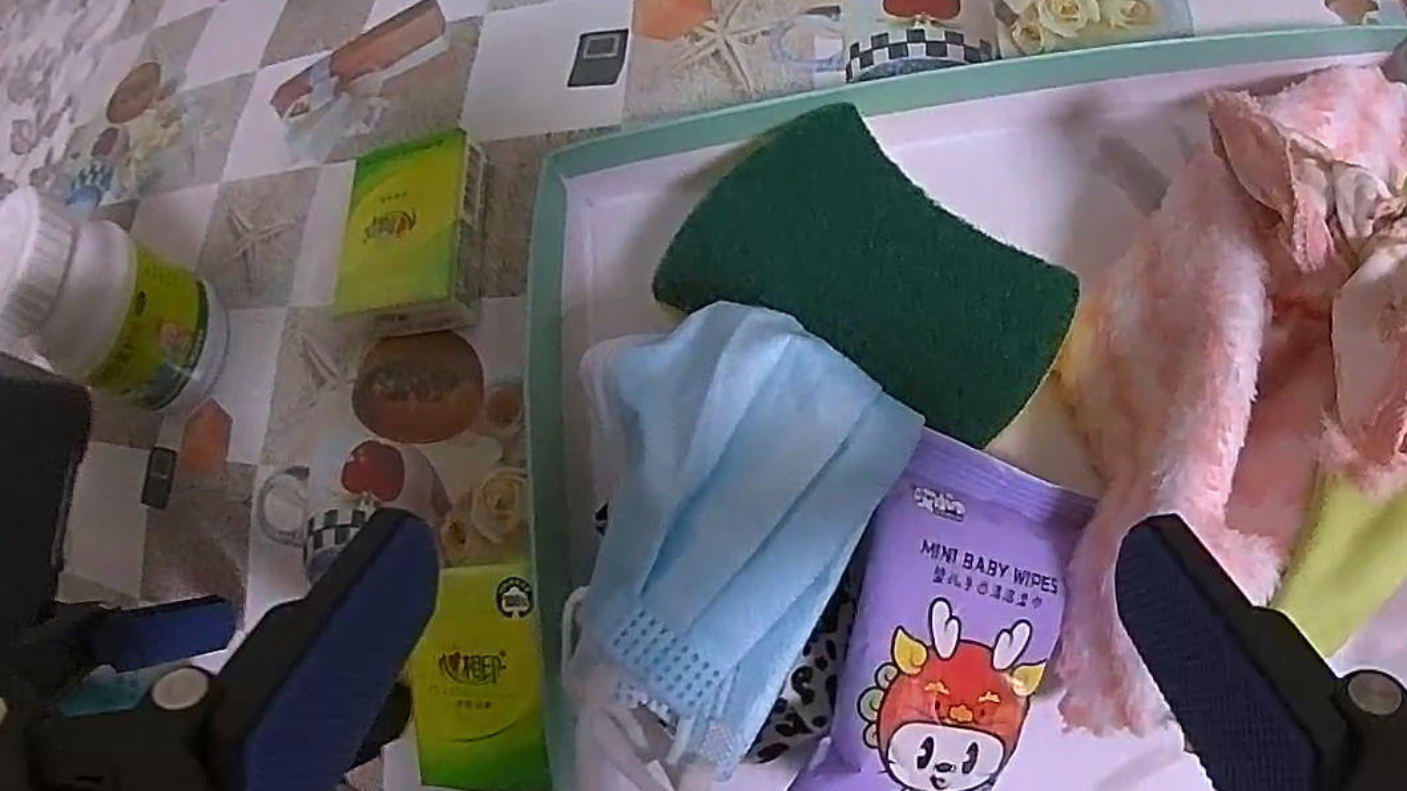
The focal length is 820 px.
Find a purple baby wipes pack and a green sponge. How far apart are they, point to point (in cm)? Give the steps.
Purple baby wipes pack: at (971, 543), depth: about 17.0 cm
Green sponge: at (817, 230), depth: about 20.8 cm
Difference across the image: about 7.8 cm
Depth difference = 20.8 - 17.0 = 3.8 cm
Total distance = sqrt(difference across the image^2 + depth difference^2) = sqrt(7.8^2 + 3.8^2) = 8.7 cm
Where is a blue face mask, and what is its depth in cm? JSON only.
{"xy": [765, 452], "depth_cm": 15.4}
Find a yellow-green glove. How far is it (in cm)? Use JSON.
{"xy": [1355, 555], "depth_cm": 13.5}
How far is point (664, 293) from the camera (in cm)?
21.0
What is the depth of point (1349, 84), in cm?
20.7
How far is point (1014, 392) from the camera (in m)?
0.183
